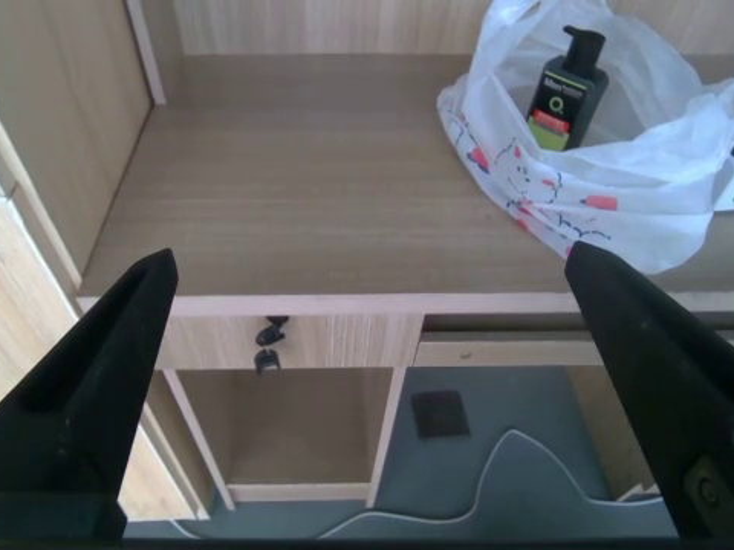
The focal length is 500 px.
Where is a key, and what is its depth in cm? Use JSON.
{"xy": [271, 338], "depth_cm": 49.0}
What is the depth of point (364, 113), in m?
0.63
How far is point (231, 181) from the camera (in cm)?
54.7
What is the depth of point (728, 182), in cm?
50.0
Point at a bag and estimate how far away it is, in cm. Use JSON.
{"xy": [629, 182], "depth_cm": 40.0}
